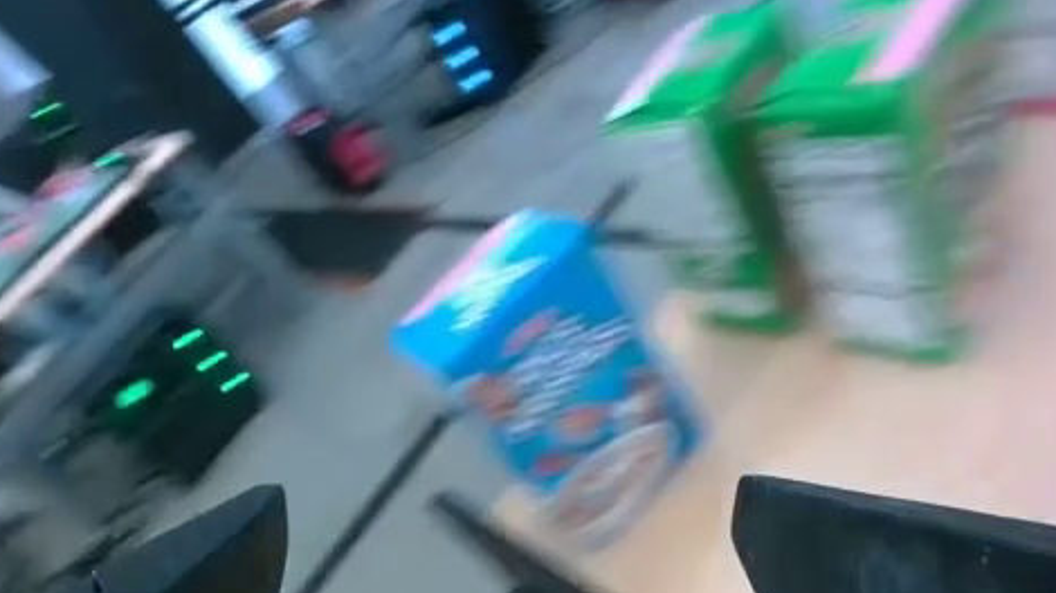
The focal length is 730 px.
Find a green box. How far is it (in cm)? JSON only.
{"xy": [879, 111], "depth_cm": 21.4}
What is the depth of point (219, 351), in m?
2.85
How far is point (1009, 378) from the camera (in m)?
0.26
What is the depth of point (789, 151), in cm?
24.5
